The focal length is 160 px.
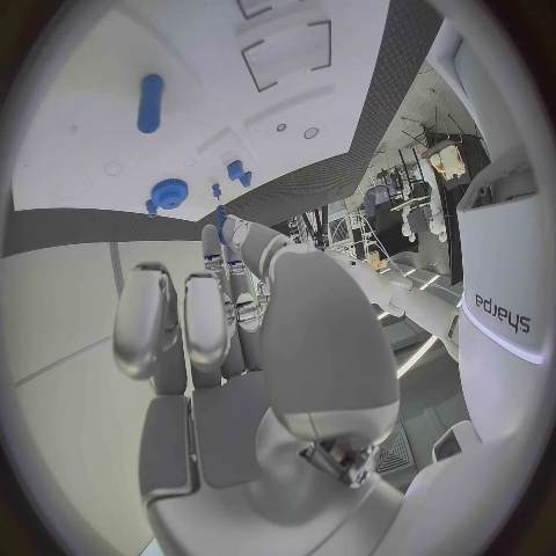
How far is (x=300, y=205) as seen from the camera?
1.826 feet

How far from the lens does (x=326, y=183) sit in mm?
408

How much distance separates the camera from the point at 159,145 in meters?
0.13

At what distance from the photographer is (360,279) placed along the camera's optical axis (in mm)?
361

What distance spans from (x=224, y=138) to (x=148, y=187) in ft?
0.44

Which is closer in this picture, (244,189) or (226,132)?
(226,132)

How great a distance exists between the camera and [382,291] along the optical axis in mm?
397

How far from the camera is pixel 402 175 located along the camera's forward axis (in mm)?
1731

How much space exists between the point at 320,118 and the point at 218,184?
0.580ft

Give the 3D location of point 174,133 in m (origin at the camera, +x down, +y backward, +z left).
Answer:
(-0.128, -0.125, 0.109)

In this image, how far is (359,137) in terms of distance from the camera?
8.52 inches

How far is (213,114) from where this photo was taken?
123 millimetres

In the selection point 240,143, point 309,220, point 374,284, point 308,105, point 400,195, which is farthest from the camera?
point 400,195

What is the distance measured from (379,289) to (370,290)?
0.150 ft

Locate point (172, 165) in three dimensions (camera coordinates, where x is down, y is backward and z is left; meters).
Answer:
(-0.123, -0.167, 0.137)

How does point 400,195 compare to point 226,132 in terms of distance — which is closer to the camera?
point 226,132

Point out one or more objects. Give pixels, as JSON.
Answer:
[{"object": "thin blue pin", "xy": [220, 221]}]

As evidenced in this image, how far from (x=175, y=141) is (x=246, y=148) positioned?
97 millimetres
